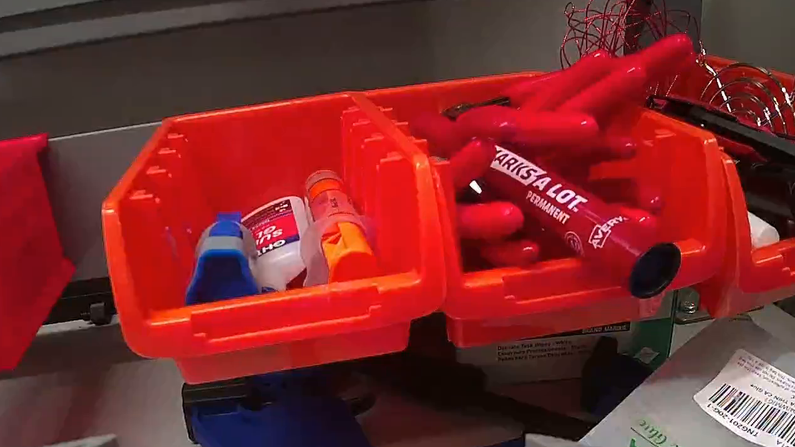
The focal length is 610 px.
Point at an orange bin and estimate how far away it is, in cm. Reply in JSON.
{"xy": [211, 163], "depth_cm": 31.9}
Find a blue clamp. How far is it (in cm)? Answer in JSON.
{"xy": [289, 443], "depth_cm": 27.6}
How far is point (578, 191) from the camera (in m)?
0.20
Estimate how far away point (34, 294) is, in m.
0.28
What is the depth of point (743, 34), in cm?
47.2
